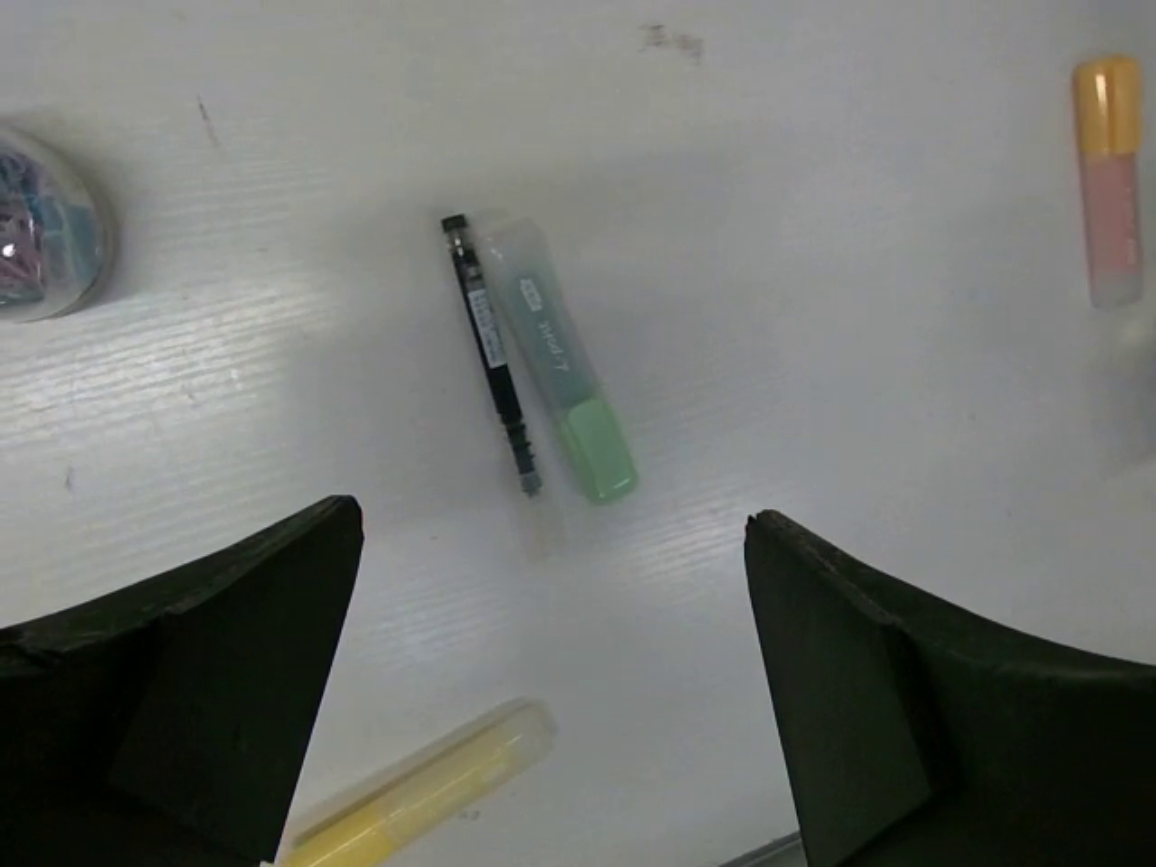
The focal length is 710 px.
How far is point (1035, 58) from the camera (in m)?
0.33
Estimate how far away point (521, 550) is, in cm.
29.8
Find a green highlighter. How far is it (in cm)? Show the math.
Location: (512, 248)
Edges: (501, 225), (611, 502)
Size in pixels = sqrt((611 - 501)^2 + (502 - 225)^2) = 298 px
Actual size: about 11.9 cm
Distance = focal length * actual size / size in pixels = 710 * 11.9 / 298 = 28.4 cm
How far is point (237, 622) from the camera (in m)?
0.10
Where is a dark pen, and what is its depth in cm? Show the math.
Location: (456, 226)
Edges: (452, 218), (533, 495)
Size in pixels = sqrt((533 - 452)^2 + (495 - 218)^2) = 289 px
Actual size: about 11.2 cm
Distance = focal length * actual size / size in pixels = 710 * 11.2 / 289 = 27.5 cm
